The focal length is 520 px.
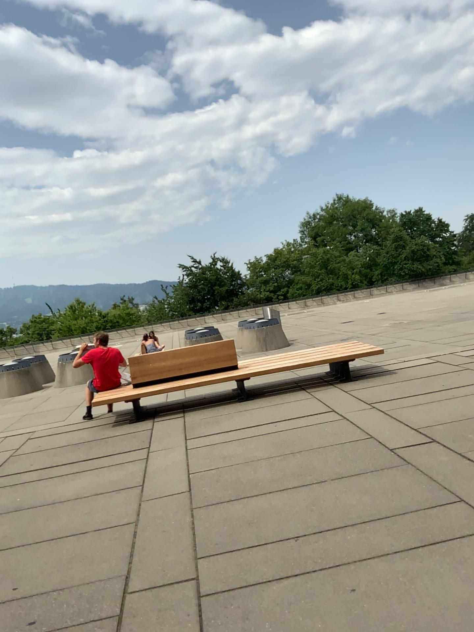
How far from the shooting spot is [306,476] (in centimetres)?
405

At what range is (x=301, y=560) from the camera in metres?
2.87

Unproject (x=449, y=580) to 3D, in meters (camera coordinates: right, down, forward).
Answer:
(1.00, 1.26, 2.48)

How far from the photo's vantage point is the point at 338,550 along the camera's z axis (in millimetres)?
2910

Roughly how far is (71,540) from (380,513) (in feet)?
6.78

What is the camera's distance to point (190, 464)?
15.7 feet

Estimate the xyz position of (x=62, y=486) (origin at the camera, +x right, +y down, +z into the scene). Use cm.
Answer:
(-157, 154, 468)

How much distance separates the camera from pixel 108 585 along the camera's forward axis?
9.61ft

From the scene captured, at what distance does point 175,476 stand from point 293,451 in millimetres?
1064

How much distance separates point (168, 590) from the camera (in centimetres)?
279

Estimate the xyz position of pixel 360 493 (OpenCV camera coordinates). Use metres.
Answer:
(0.84, 1.23, 3.60)

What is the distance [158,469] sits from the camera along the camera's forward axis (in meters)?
4.77

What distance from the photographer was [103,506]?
4090 mm

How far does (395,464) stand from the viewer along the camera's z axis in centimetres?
402
